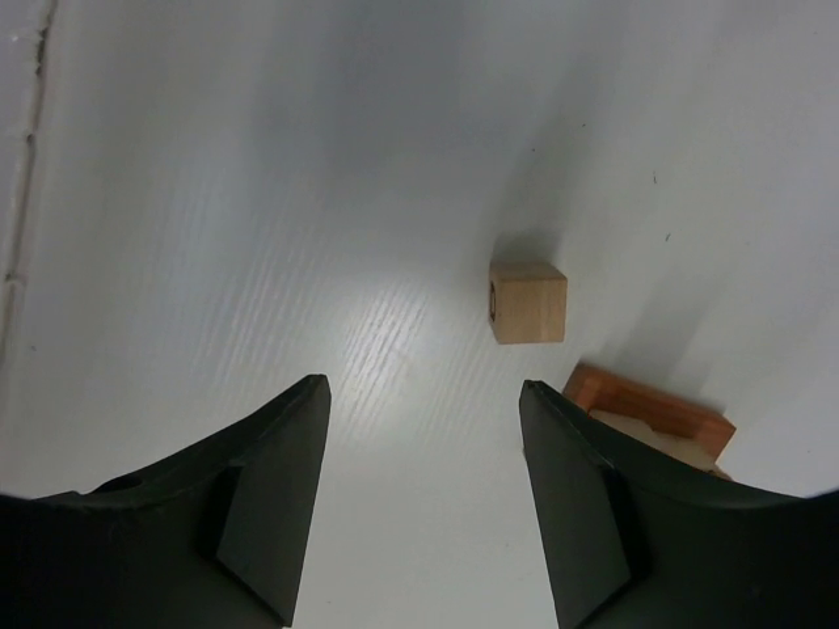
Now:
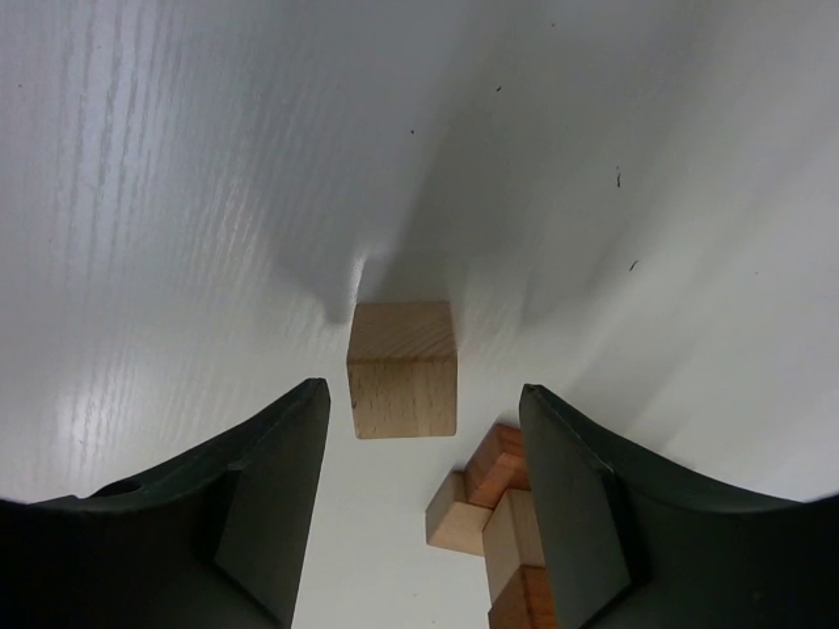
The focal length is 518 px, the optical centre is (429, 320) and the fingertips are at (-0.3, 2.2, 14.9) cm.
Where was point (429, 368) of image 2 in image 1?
[550, 286]
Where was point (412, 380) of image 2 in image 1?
[539, 294]
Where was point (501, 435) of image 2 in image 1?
[584, 369]
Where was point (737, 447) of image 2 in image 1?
[757, 387]
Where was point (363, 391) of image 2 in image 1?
[507, 302]
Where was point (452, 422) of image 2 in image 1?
[562, 332]
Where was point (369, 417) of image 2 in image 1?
[507, 324]
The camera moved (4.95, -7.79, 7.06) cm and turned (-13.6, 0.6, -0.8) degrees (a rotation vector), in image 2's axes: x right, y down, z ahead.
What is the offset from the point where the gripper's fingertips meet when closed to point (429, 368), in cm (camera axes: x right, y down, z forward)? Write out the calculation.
Match in image 1: (550, 286)
Lens distortion: small
Corrected for the turn = (550, 286) rotated by (13.6, -0.6, 0.8) degrees = (551, 160)
Disparity in y = 160 - 368 = -208 px
Pixels from centre = 160 - 320 = -160 px
Depth = (focal length × move down - pixels from centre × move ahead) / disparity = (518 × (-7.79) - (-160) × 7.06) / (-208) = (-4035.22 - (-1129.6)) / (-208) = -2905.62 / (-208) = 14.0 cm
Right of the camera = (x - centre x) × depth / focal length = (429 - 429) × 14.0 / 518 = 0.0 cm
Down from the camera = (y - centre y) × depth / focal length = (368 - 320) × 14.0 / 518 = 1.3 cm
Offset = (right, down, depth) - fingertips = (0.0, 1.3, 14.0) - (-0.3, 2.2, 14.9) = (0.3, -0.9, -0.9) cm
Between the fingers? maybe
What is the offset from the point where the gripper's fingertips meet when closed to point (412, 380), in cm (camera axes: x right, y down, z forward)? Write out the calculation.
Match in image 1: (539, 294)
Lens distortion: small
Corrected for the turn = (539, 294) rotated by (13.6, -0.6, 0.8) degrees = (539, 169)
Disparity in y = 169 - 380 = -211 px
Pixels from centre = 169 - 320 = -151 px
Depth = (focal length × move down - pixels from centre × move ahead) / disparity = (518 × (-7.79) - (-151) × 7.06) / (-211) = (-4035.22 - (-1066.06)) / (-211) = -2969.16 / (-211) = 14.1 cm
Right of the camera = (x - centre x) × depth / focal length = (412 - 429) × 14.1 / 518 = -0.5 cm
Down from the camera = (y - centre y) × depth / focal length = (380 - 320) × 14.1 / 518 = 1.6 cm
Offset = (right, down, depth) - fingertips = (-0.5, 1.6, 14.1) - (-0.3, 2.2, 14.9) = (-0.2, -0.6, -0.8) cm
Between the fingers? yes
